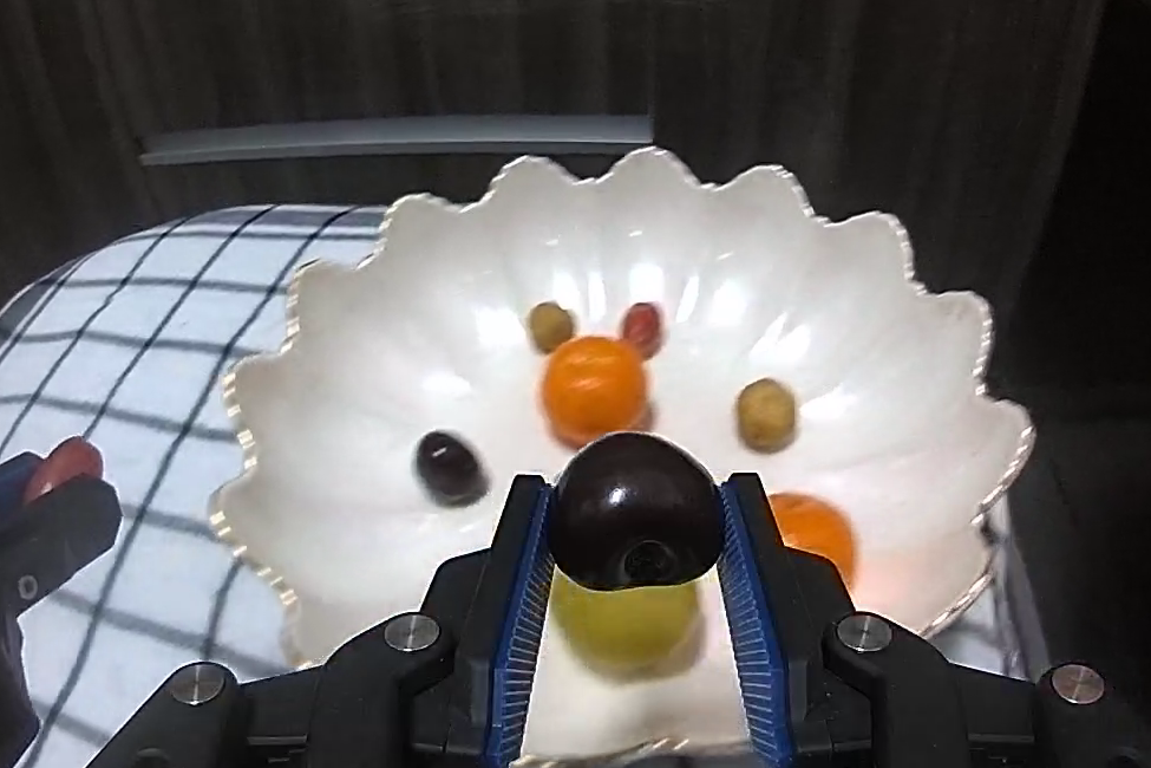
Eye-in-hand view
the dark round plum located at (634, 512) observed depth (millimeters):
107
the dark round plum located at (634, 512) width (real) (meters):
0.028
